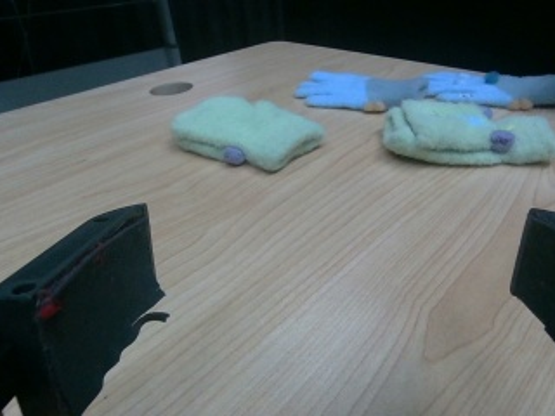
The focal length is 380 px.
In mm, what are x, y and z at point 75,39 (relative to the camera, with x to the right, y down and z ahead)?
(-760, -637, 1454)

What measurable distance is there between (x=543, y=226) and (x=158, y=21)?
5.336ft

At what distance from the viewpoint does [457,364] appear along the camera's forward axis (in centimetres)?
13.6

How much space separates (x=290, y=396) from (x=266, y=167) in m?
0.16

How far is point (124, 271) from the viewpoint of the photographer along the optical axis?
0.268 ft

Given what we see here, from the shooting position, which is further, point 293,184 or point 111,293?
point 293,184

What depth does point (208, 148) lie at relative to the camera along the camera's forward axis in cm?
28.5

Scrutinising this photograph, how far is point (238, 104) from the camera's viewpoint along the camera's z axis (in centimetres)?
31.3

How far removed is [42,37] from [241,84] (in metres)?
1.34

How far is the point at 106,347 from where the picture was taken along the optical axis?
2.98 inches

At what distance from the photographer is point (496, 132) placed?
244mm

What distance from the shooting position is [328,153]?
0.926ft

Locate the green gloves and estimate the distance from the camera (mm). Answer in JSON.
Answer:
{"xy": [247, 130], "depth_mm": 284}

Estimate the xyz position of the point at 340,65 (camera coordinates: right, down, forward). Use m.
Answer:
(0.082, -0.185, 0.482)

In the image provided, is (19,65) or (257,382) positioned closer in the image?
(257,382)

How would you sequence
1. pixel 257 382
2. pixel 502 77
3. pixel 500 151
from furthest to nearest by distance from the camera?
1. pixel 502 77
2. pixel 500 151
3. pixel 257 382

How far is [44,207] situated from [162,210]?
8.2cm

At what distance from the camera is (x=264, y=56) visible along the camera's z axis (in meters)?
0.54
